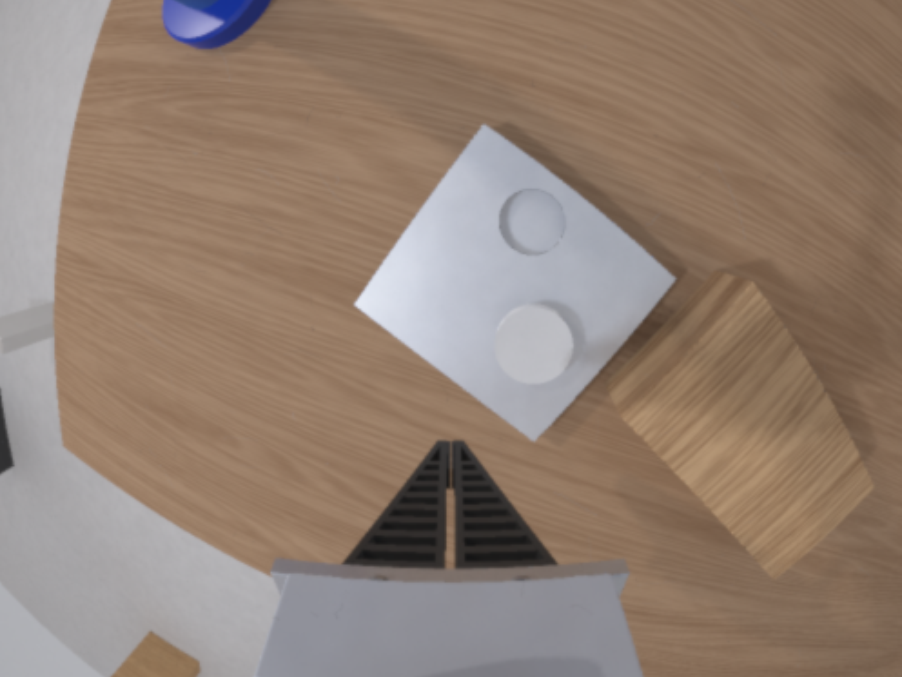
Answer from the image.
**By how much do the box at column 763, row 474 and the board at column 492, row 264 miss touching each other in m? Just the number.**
0.014

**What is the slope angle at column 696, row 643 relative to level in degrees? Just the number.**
0

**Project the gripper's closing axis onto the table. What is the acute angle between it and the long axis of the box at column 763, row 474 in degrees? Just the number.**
42

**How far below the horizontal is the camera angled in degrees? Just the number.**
73

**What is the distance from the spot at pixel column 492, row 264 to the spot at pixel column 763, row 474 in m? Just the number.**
0.194

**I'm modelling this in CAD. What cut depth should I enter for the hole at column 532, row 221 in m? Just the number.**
0.007

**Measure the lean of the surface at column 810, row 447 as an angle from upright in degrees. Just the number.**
90

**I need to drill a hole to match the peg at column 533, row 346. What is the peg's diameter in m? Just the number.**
0.040

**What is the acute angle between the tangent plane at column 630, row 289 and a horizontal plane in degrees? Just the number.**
0

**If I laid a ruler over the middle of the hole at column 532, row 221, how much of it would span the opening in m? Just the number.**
0.034

